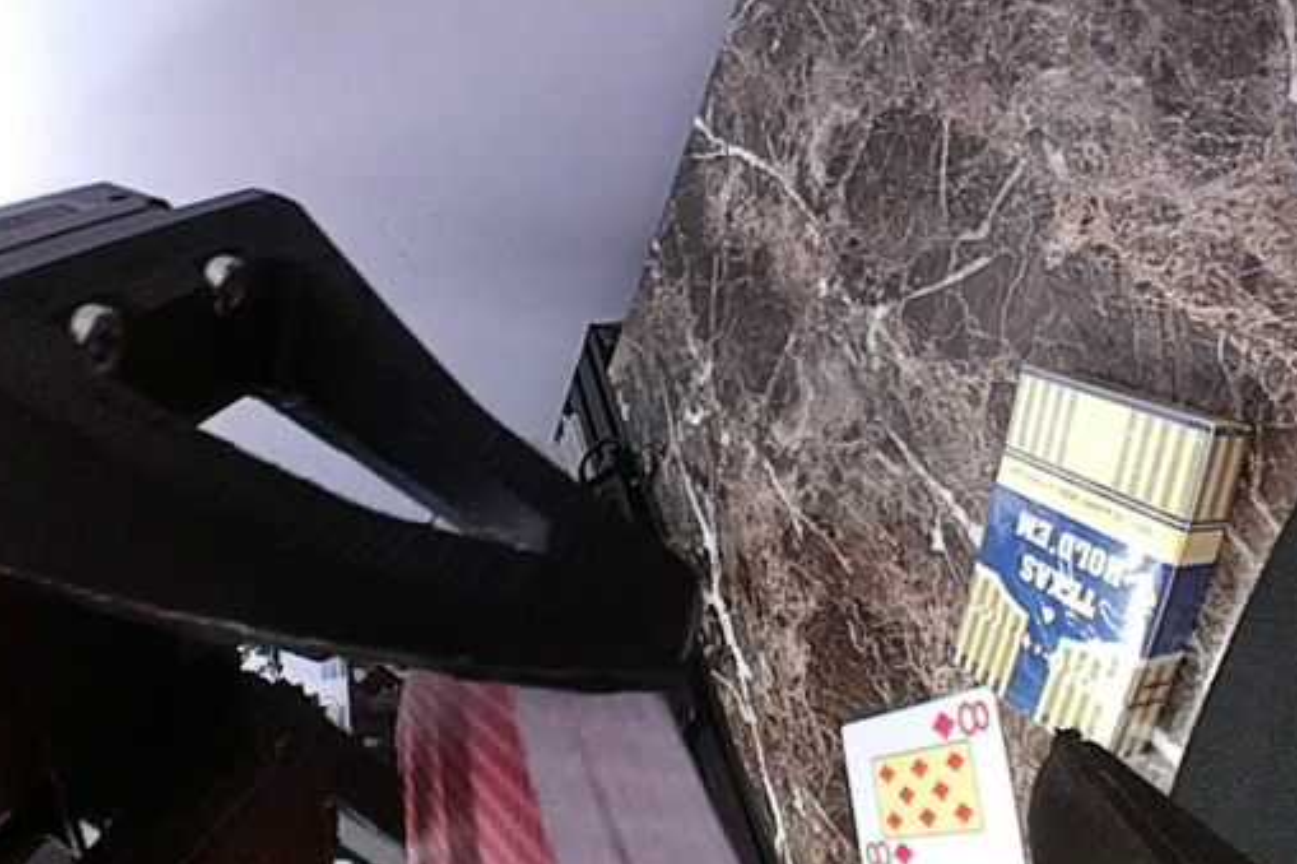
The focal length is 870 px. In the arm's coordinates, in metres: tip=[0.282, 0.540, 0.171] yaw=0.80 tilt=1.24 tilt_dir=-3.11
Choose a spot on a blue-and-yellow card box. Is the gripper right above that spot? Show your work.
Blue-and-yellow card box: at (1114, 493)
Spot straight below the gripper: (1290, 666)
Gap right in the picture: about -0.038 m
Gap up in the picture: about 0.046 m
Picture right, in the arm's axes = (cos(yaw), sin(yaw)) = (cos(0.80), sin(0.80)) = (0.697, 0.717)
Picture up, in the arm's axes = (-sin(yaw), cos(yaw)) = (-0.717, 0.697)
Move = gap right * picture right + gap up * picture up = -0.038 * (0.697, 0.717) + 0.046 * (-0.717, 0.697) = (-0.059, 0.005) m
Goal = tip + move = (0.282, 0.540) + (-0.059, 0.005) = (0.223, 0.545) m
Distance to move = sqrt((-0.059)^2 + 0.005^2) = 0.059 m
Lined up (within 0.02 m)? 0.059 >= 0.02, so no
